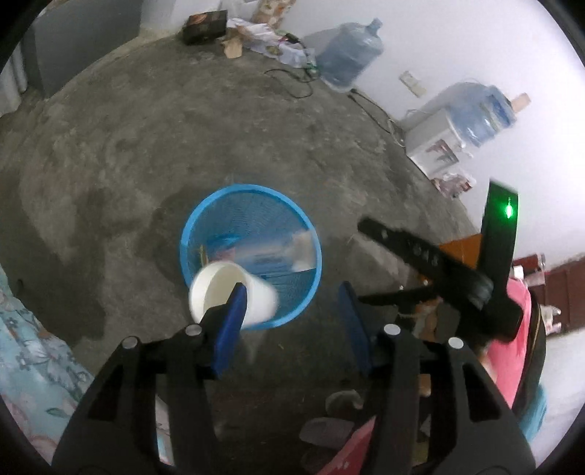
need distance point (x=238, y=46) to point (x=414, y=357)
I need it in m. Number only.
1.21
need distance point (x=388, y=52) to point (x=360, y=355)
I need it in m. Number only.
1.42
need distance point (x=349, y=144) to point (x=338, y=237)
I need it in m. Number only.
0.46
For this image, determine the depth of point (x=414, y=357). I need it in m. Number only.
0.06
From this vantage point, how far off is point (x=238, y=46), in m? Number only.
0.77
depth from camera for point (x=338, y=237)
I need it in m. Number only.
0.73
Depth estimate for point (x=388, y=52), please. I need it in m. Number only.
0.86
